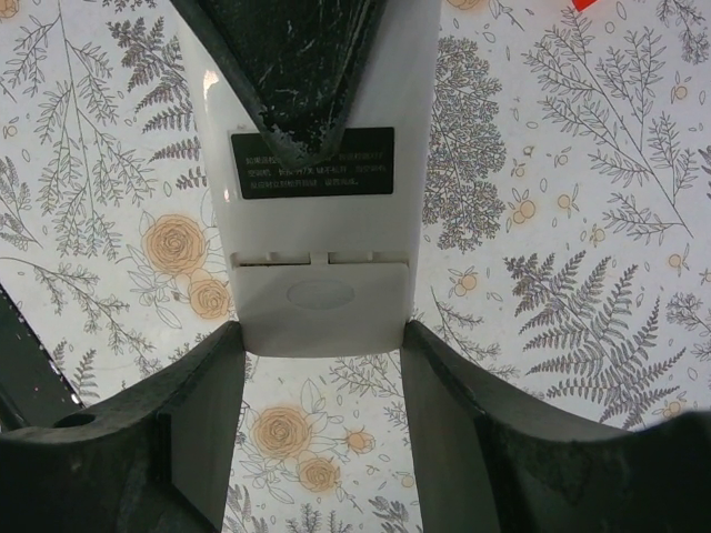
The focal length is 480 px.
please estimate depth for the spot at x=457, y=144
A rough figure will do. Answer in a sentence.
The spot at x=457, y=144 lies at roughly 12 in from the camera.
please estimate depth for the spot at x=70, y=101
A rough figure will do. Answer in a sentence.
The spot at x=70, y=101 lies at roughly 11 in from the camera.
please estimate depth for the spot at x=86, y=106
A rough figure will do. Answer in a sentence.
The spot at x=86, y=106 lies at roughly 11 in from the camera.
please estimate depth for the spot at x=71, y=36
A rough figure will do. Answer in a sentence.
The spot at x=71, y=36 lies at roughly 11 in from the camera.
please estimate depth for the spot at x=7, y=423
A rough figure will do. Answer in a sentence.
The spot at x=7, y=423 lies at roughly 12 in from the camera.
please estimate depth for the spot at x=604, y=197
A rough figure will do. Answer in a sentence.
The spot at x=604, y=197 lies at roughly 13 in from the camera.
